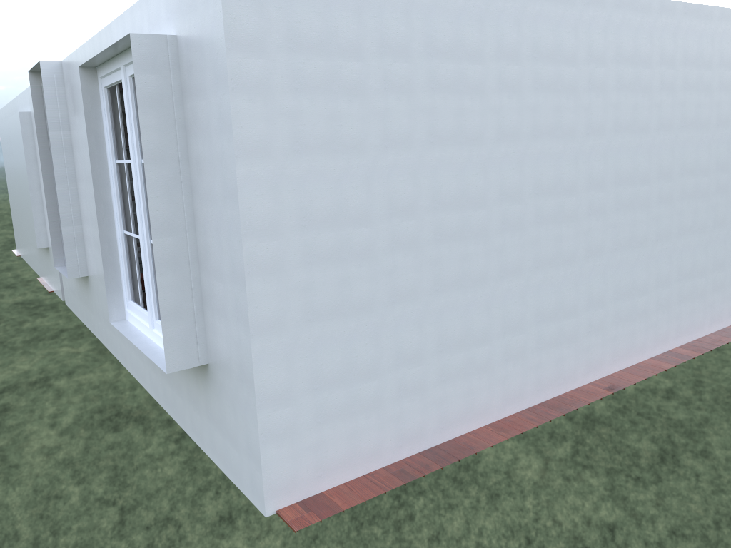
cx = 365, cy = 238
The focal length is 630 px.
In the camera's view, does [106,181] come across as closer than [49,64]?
Yes

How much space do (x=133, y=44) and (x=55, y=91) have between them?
3.73 m

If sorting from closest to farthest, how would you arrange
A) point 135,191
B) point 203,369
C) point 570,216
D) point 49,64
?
point 203,369
point 135,191
point 570,216
point 49,64

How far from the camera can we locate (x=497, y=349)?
440 cm

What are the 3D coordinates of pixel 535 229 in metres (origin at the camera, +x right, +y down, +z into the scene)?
(1.21, -0.07, 4.50)

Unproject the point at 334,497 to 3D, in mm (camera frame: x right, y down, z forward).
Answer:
(-178, 1485, 3621)

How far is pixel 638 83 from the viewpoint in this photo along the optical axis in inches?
197

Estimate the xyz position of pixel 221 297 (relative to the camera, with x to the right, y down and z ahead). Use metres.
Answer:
(-0.82, 0.33, 3.61)

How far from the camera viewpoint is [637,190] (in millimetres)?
5148

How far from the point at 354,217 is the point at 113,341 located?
12.6ft

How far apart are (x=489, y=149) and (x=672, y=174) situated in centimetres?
221

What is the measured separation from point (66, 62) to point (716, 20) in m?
6.21

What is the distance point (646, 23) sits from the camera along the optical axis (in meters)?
5.00

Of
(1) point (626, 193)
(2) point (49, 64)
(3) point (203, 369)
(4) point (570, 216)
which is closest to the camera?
(3) point (203, 369)

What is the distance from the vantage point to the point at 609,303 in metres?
5.09

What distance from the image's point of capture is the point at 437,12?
3.81 metres

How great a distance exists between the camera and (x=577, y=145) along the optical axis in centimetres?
467

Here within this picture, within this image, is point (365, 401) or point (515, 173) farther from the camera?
point (515, 173)

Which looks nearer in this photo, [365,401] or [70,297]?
[365,401]

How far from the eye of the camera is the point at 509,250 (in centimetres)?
437

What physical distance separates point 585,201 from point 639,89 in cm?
108

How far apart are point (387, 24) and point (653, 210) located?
3014 millimetres

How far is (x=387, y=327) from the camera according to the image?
12.6 ft
